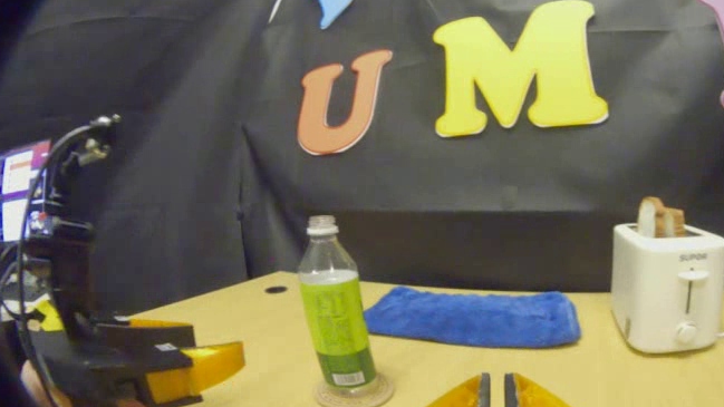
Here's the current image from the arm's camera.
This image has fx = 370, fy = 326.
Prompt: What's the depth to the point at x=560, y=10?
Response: 21.6 in

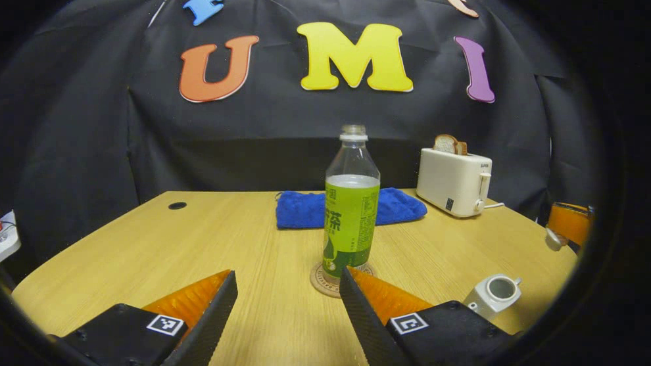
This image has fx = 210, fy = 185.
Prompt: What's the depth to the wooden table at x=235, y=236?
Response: 13.4 in

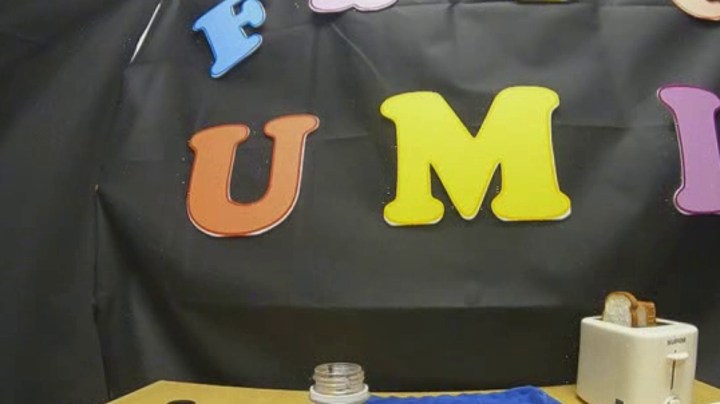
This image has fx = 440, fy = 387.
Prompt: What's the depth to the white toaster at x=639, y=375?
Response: 16.1 in

